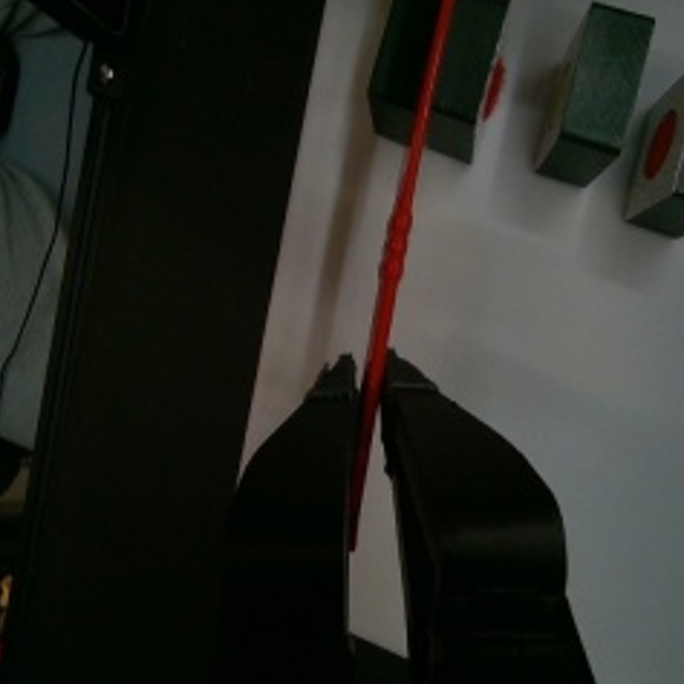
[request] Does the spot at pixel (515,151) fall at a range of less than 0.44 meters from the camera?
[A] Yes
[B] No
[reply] A
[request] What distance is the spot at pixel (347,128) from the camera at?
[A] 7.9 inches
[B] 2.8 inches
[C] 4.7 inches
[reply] A
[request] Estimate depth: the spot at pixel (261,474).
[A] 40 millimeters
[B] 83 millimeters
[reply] B
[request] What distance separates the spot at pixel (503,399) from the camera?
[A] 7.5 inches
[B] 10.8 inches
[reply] A
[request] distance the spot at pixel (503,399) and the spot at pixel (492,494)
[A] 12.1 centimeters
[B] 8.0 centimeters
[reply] A
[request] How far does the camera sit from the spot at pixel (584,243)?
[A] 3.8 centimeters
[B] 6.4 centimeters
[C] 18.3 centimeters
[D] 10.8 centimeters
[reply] C
